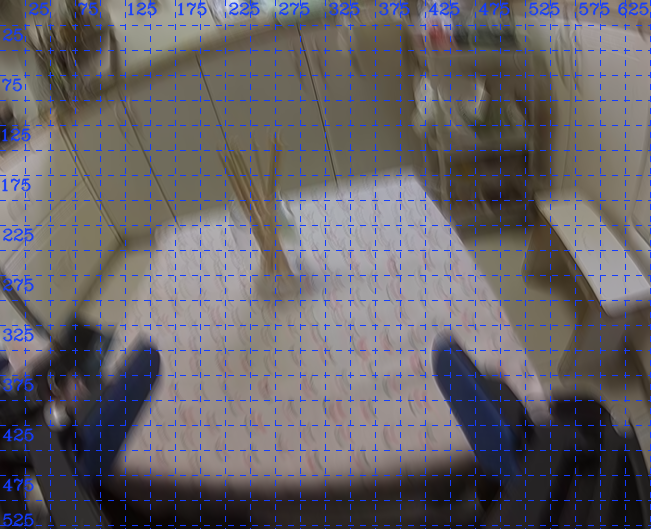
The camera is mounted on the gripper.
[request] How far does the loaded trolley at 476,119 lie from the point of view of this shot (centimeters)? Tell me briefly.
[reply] About 84.6 centimeters from the camera.
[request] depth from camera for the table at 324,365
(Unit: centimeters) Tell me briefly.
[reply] Somewhere near 34.8 centimeters.
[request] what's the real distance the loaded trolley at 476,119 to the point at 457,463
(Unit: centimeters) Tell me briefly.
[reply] Around 90.8 centimeters, point to point.
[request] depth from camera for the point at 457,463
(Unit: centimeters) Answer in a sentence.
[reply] It's roughly 23.4 centimeters from the lens.
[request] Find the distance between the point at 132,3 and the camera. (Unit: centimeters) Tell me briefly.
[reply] Close to 113.8 centimeters.
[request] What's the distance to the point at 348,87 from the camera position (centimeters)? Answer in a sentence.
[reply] The depth is 102.3 centimeters.
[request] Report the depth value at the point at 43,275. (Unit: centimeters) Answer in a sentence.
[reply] The point at 43,275 sits about 97.6 centimeters away.
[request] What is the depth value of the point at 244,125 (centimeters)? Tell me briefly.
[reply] About 113.6 centimeters from the camera.
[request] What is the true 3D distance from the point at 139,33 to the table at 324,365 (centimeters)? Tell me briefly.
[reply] ~187.3 centimeters
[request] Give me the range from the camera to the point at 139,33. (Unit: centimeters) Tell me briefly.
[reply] Close to 125.9 centimeters.
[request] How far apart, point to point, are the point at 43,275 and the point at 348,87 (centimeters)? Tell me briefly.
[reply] Best guess: 135.2 centimeters.
